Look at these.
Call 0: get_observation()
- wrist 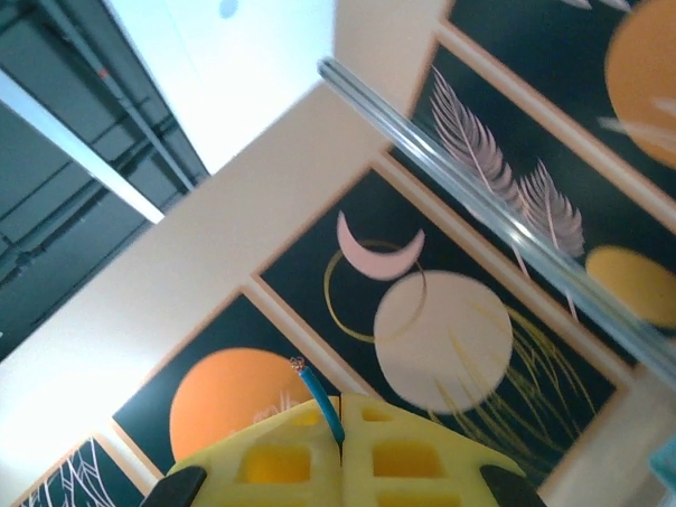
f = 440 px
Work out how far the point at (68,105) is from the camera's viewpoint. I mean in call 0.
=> It's 286 cm away.
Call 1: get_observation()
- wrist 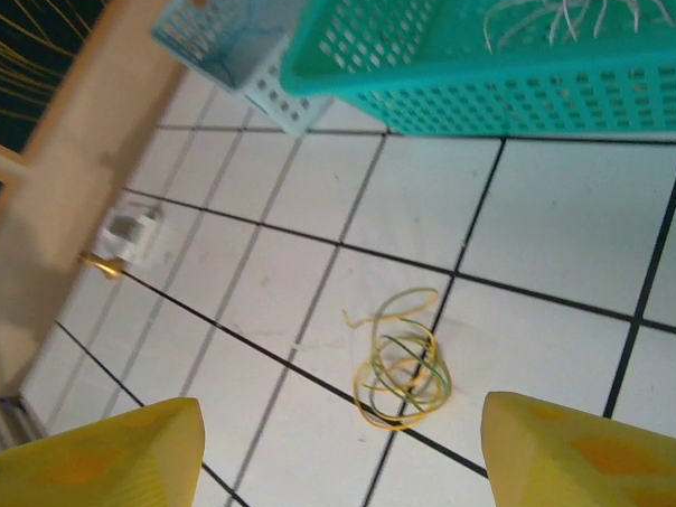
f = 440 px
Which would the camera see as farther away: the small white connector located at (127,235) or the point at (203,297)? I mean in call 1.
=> The more distant is the small white connector located at (127,235).
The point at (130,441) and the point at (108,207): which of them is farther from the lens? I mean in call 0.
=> The point at (108,207) is further.
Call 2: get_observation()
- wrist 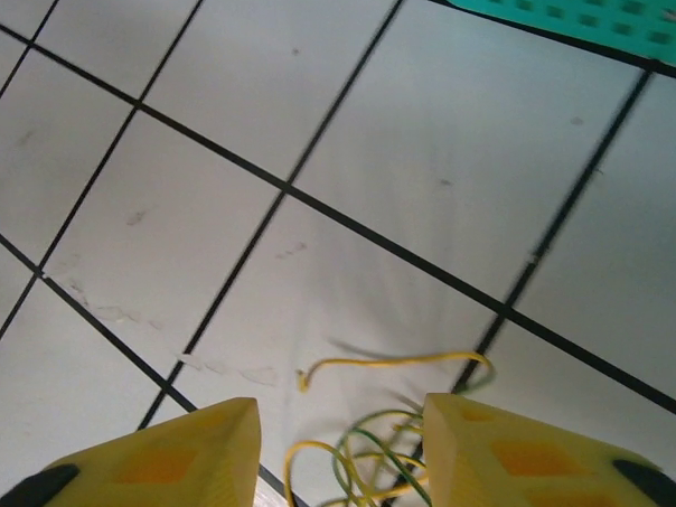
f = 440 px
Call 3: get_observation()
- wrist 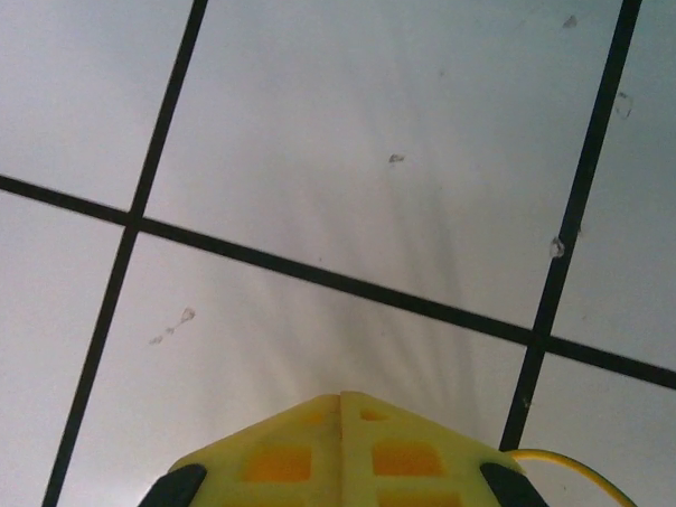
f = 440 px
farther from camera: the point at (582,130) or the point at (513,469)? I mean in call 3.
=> It would be the point at (582,130).
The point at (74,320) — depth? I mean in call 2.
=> I'd say 21 cm.
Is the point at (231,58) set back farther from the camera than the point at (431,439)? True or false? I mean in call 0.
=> true
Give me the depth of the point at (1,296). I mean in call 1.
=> Looks like 59 cm.
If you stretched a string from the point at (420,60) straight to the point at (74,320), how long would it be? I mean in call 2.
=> Roughly 20 cm.
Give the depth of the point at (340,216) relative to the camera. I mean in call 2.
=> Its depth is about 18 cm.
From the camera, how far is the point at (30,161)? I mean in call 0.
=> Looks like 289 cm.
